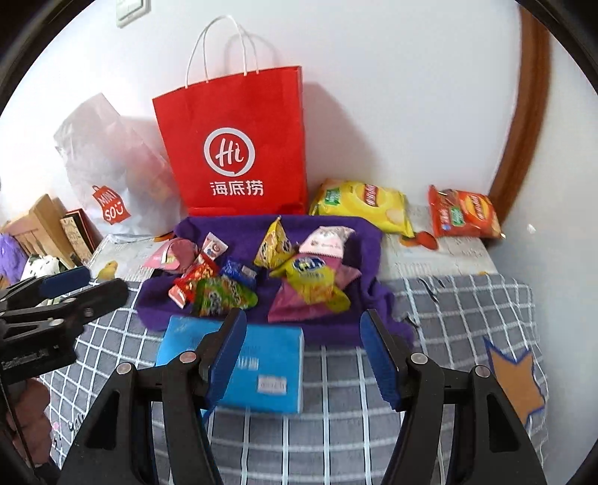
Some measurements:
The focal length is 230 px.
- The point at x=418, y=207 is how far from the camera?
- It's 47 centimetres away.
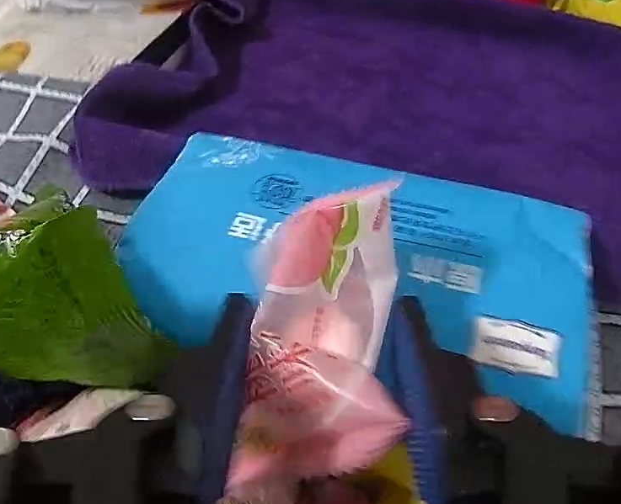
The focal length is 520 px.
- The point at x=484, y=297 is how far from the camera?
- It's 15 centimetres away.
